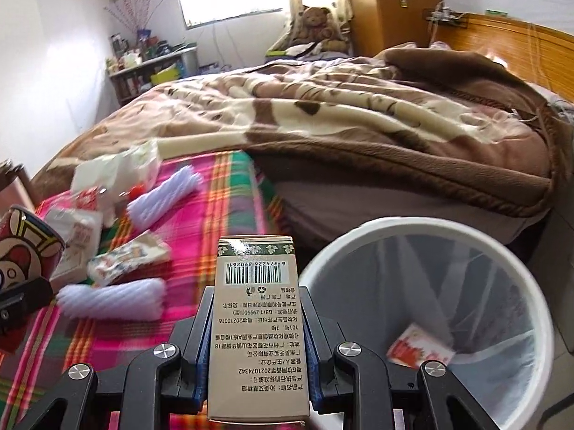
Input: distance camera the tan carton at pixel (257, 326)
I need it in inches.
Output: 3.4
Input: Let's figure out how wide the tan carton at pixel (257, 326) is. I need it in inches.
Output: 1.1
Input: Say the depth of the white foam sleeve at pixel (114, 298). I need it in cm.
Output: 22.2
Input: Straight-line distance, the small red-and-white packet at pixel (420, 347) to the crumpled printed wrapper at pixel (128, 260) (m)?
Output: 0.327
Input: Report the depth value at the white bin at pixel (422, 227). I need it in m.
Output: 0.261
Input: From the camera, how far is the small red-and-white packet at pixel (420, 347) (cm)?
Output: 26.6
